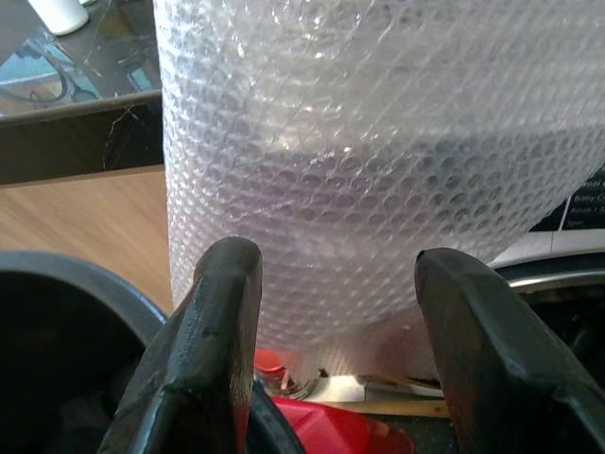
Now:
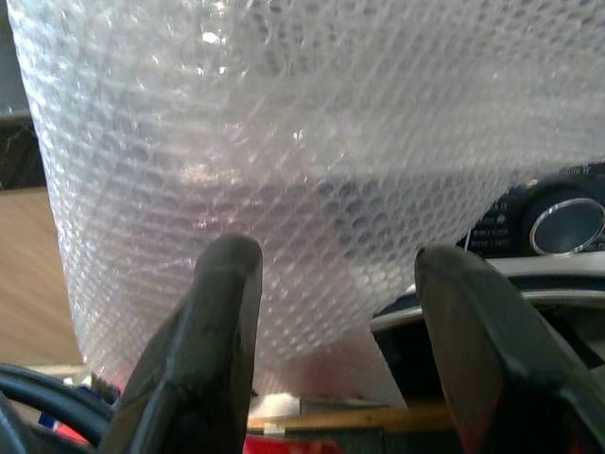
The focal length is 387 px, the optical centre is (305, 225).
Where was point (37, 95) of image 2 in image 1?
[171, 45]
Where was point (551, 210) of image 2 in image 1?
out of view
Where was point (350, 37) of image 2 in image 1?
out of view
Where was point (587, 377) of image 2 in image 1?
on the gripper
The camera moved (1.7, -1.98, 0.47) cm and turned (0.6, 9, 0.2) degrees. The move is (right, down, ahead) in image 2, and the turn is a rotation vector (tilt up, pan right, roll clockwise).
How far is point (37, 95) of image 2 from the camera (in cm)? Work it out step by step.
In image 1: (171, 45)
Lens distortion: small
With the camera's turn undone = (171, 45) rotated by (-0.6, -9, -0.2) degrees = (99, 38)
Shift in x = 99 − 37 = 62 px
Pixels from centre = 99 − 305 = -206 px
Depth = (focal length × move right − pixels from centre × move ahead) / shift = (387 × 1.7 − (-206) × 0.47) / 62 = (657.9 − (-96.82)) / 62 = 754.72 / 62 = 12.2 cm
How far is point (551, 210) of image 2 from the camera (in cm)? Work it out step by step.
In image 1: out of view, so can't triangulate
Depth by eye ≈ 27.2 cm
